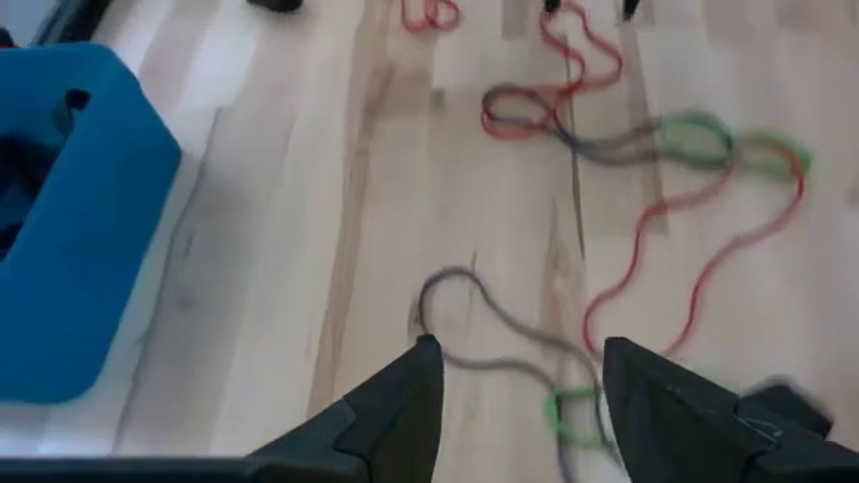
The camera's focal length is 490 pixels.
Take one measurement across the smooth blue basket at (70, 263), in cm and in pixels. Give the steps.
Physical size ≈ 17.8 cm
Edges: (90, 43), (90, 385)
Size in the image = 385 - 43 = 342 px
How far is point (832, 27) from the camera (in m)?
0.293
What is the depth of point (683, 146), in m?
0.266
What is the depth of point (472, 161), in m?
0.277
